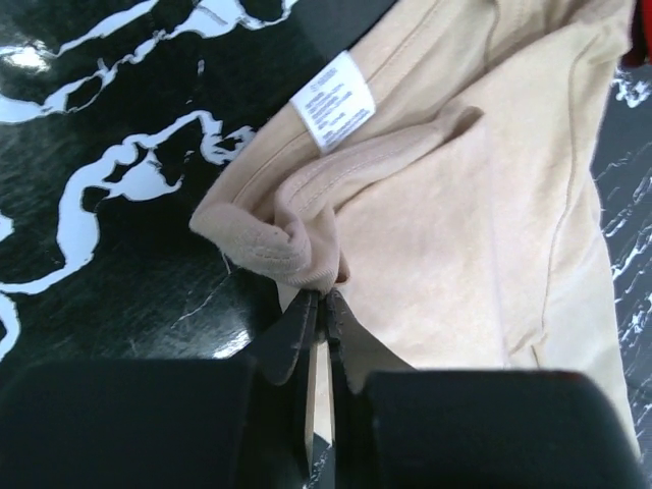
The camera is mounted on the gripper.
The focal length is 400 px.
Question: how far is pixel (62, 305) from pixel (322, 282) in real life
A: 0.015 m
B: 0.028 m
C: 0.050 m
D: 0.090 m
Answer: D

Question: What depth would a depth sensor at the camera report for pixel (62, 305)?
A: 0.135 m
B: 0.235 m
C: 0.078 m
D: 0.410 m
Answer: A

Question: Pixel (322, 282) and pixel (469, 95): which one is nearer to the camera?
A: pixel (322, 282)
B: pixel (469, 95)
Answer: A

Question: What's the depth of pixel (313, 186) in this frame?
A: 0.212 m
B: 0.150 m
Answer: B

